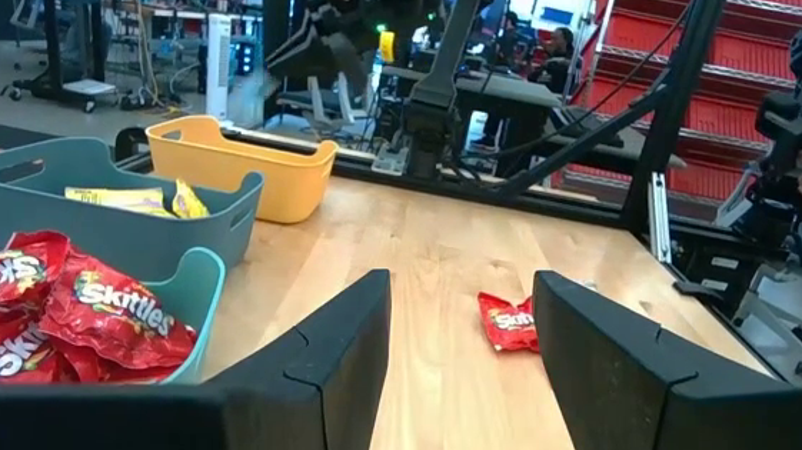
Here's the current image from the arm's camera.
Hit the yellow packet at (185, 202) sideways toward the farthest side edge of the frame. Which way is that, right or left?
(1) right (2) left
1
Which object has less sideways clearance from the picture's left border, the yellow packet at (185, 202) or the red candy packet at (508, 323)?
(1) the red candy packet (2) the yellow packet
2
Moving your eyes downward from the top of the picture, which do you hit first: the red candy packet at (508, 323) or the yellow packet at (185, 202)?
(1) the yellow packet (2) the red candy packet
1
